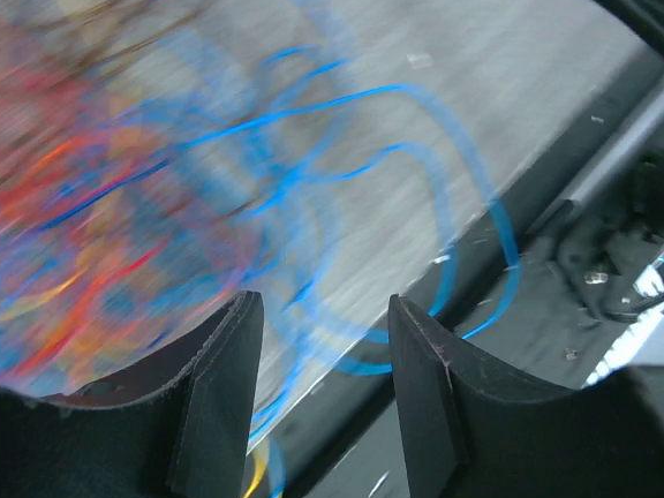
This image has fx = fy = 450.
In this picture, how far from the camera is the surface at (x=345, y=226) in cm? Round it. Answer in a sentence.
=> The surface at (x=345, y=226) has a depth from the camera of 25 centimeters.
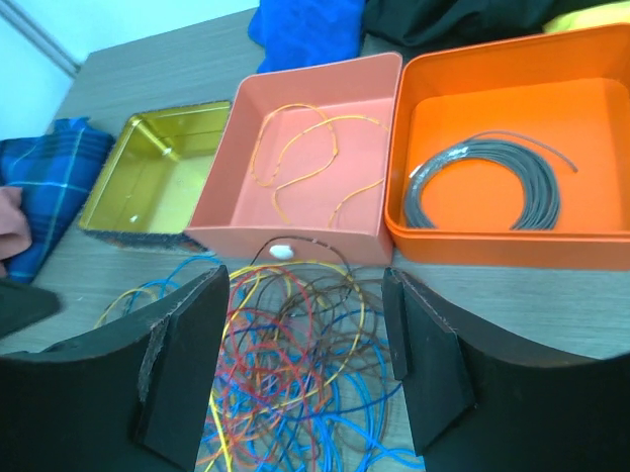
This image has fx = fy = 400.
In this picture, how far from the camera is the surface at (x=164, y=240) in cm? Round it. Answer in a sentence.
=> The surface at (x=164, y=240) has a depth from the camera of 40 centimeters.
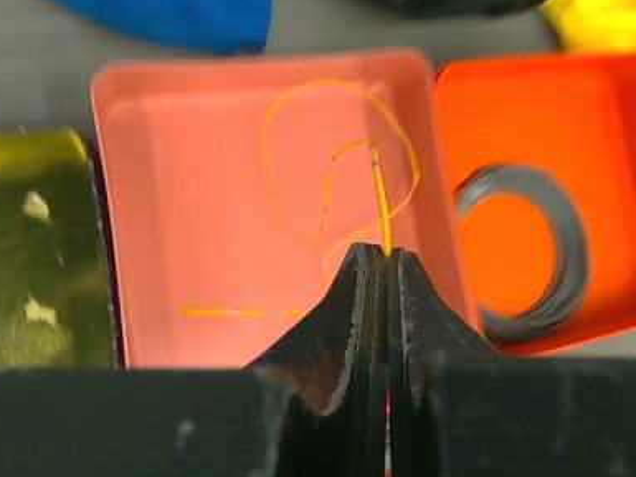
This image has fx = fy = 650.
In this picture, how far from the camera is the surface at (x=199, y=94) in cm? Round it. Answer in a sentence.
=> The surface at (x=199, y=94) has a depth from the camera of 39 centimeters.
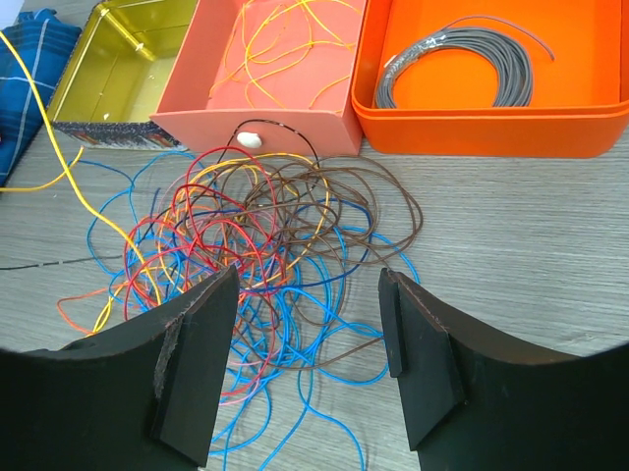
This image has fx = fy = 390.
In this picture, how far from the camera is the surface at (x=220, y=16) in cm? Round it. Answer in a sentence.
=> The surface at (x=220, y=16) has a depth from the camera of 41 centimeters.
